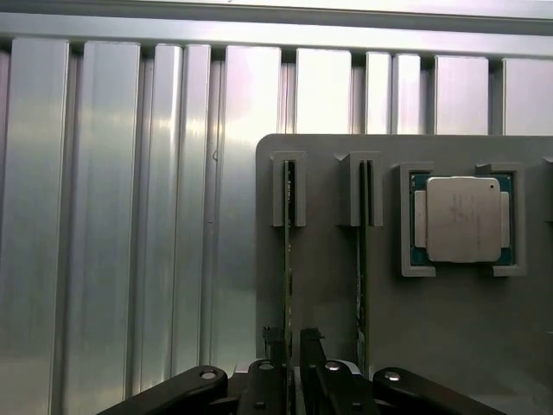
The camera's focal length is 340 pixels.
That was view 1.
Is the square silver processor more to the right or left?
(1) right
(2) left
(1) right
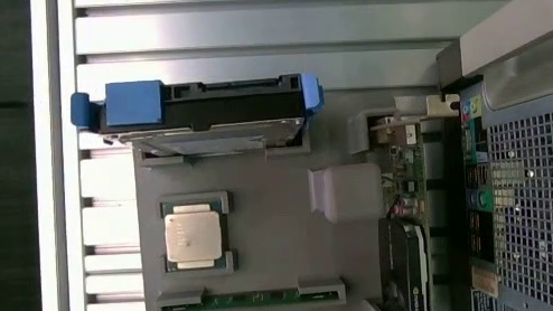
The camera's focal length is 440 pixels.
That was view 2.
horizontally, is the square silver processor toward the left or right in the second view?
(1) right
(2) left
(2) left
